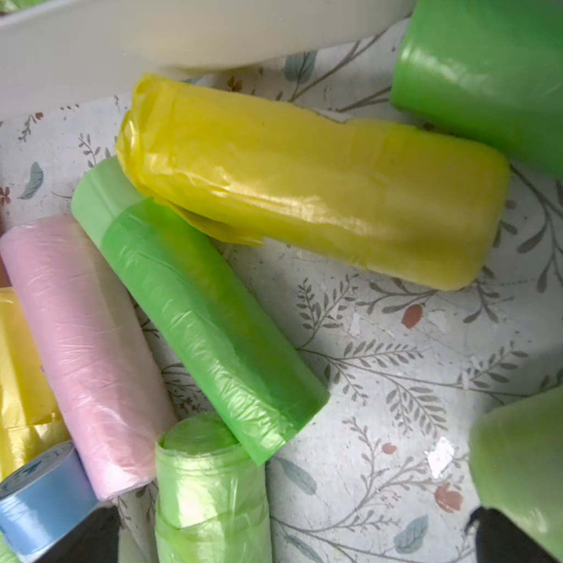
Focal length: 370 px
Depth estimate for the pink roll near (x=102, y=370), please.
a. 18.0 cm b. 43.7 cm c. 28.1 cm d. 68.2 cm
a
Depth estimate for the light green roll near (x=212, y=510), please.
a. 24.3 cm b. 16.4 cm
b
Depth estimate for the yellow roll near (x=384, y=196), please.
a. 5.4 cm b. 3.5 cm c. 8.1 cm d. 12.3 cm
d
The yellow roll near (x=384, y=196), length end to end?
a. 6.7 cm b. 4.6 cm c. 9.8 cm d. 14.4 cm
d
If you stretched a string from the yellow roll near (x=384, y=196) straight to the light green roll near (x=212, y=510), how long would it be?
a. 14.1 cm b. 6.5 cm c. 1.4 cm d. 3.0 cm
a
